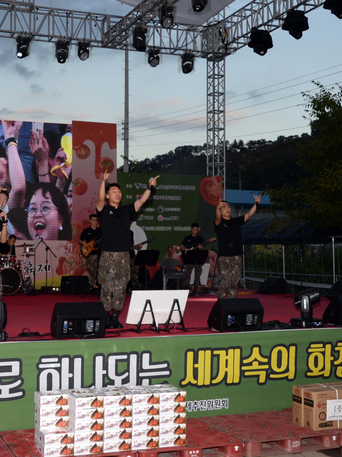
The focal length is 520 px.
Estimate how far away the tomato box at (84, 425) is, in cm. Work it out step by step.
Edges: (68, 424), (103, 426)
Actual size ≈ 28.3 cm
Size in pixels = sqrt((103 - 68)^2 + (426 - 424)^2) = 35 px
Distance = focal length * actual size / size in pixels = 520 * 28.3 / 35 = 420.5 cm
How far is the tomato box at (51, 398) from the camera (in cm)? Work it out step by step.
Edges: (34, 399), (68, 397)
Actual size ≈ 27.5 cm
Size in pixels = sqrt((68 - 34)^2 + (399 - 397)^2) = 34 px
Distance = focal length * actual size / size in pixels = 520 * 27.5 / 34 = 420.6 cm
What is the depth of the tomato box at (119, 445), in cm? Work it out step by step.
Edges: (103, 446), (131, 444)
Actual size ≈ 23.5 cm
Size in pixels = sqrt((131 - 103)^2 + (446 - 444)^2) = 28 px
Distance = focal length * actual size / size in pixels = 520 * 23.5 / 28 = 436.4 cm
